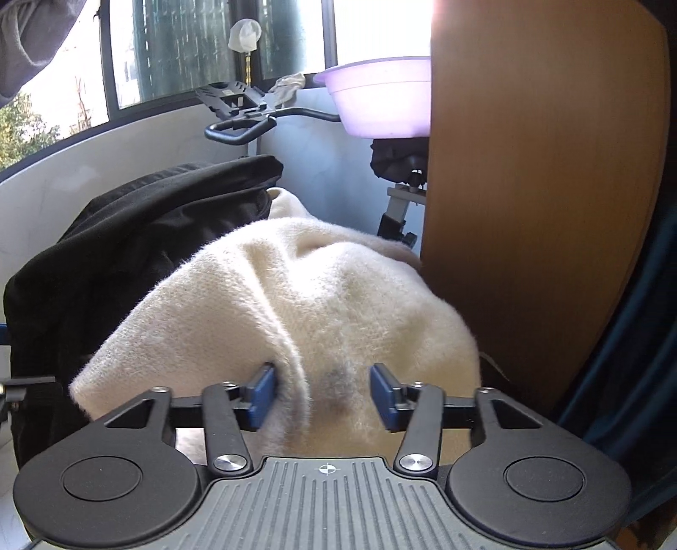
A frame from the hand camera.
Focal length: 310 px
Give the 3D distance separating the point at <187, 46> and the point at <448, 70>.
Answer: 146.0 centimeters
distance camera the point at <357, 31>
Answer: 104.9 centimeters
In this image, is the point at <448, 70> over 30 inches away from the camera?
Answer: no
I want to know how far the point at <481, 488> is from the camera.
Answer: 4.6 centimeters
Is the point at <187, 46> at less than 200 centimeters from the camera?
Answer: yes
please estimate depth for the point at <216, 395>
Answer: 8.9 centimeters
